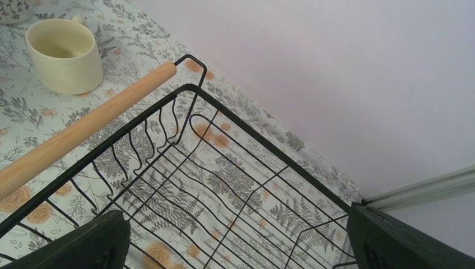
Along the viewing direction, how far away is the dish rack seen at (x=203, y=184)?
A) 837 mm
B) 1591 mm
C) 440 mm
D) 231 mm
C
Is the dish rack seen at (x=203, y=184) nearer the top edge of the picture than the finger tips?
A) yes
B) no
A
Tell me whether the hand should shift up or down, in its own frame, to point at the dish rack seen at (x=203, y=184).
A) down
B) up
A
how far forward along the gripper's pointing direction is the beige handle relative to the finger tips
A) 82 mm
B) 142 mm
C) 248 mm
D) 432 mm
A
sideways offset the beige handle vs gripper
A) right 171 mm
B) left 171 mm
B
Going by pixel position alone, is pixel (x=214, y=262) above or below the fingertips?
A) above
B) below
B
